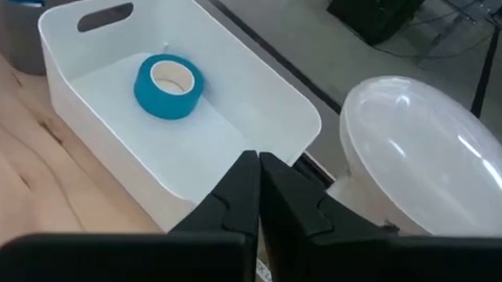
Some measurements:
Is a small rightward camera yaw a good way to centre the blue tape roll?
no
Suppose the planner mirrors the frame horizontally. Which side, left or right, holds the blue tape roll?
right
